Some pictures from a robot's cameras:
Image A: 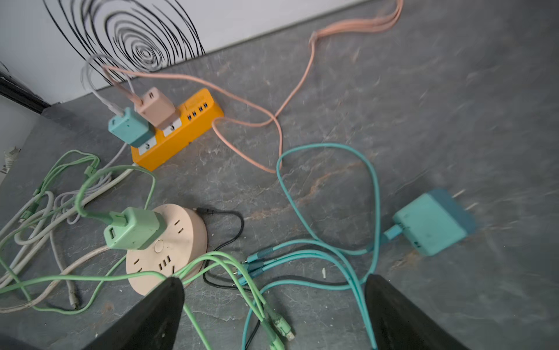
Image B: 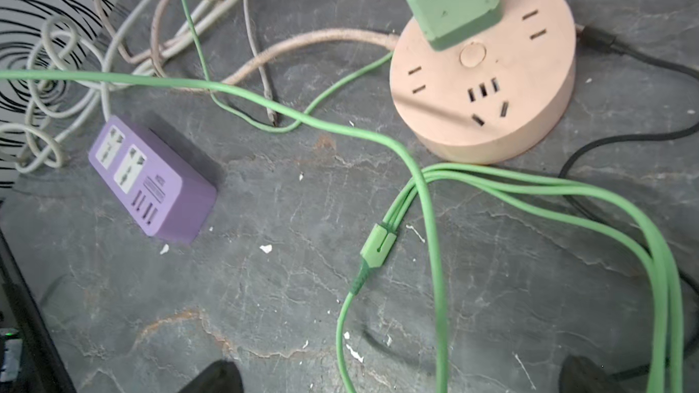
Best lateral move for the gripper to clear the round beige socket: left.
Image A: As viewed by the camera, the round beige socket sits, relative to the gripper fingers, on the left.
